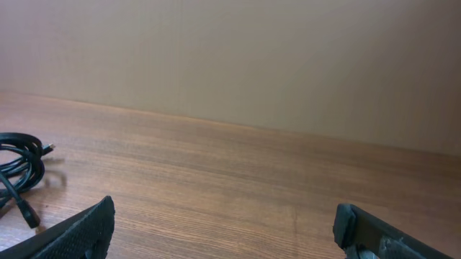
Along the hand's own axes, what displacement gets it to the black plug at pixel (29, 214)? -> Left by 24.3 centimeters, then down by 14.2 centimeters, then forward by 14.0 centimeters.
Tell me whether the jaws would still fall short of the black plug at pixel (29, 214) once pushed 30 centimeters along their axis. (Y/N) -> N.
